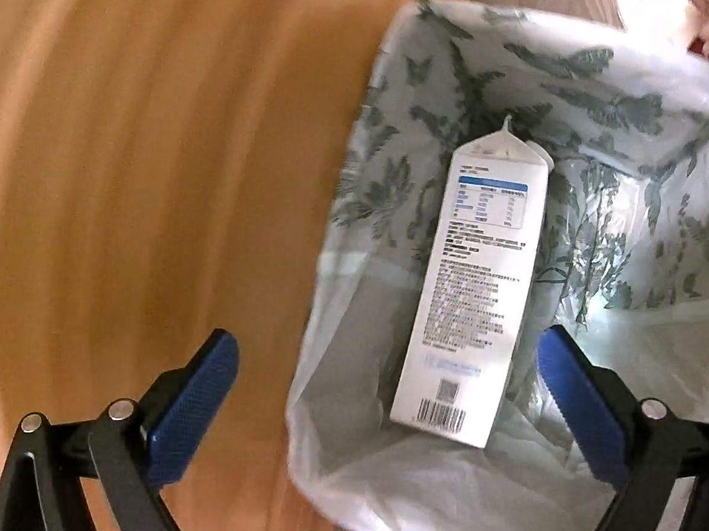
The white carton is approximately 73 mm in width.
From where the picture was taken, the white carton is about 252 mm away.
